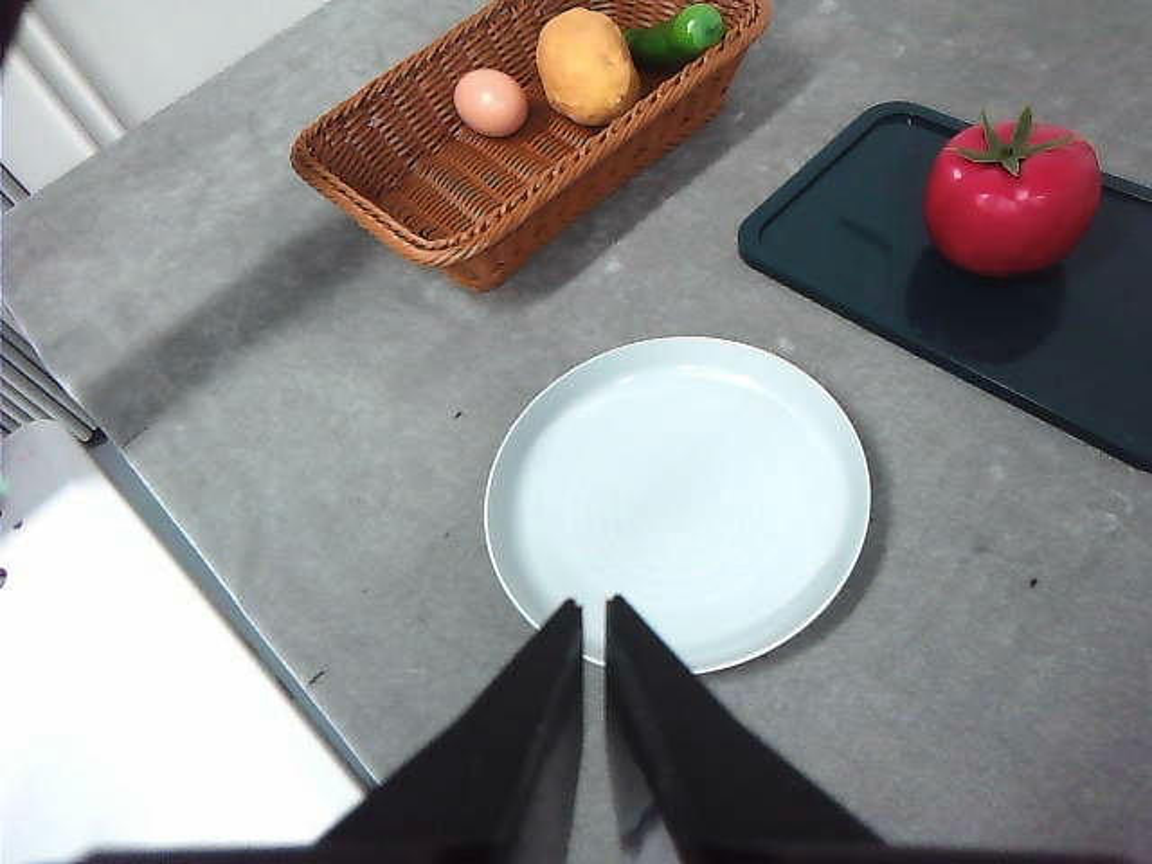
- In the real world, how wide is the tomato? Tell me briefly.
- That'd be about 7.9 cm.
